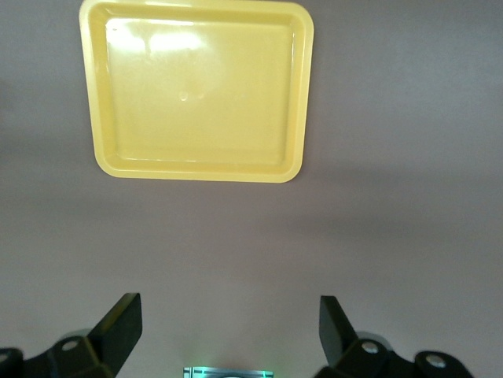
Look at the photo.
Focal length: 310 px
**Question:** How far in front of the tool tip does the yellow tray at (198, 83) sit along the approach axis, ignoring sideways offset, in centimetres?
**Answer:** 34.4 cm.

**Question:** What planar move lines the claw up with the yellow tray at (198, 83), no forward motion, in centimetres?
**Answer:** Left by 7.4 cm, up by 19.2 cm.

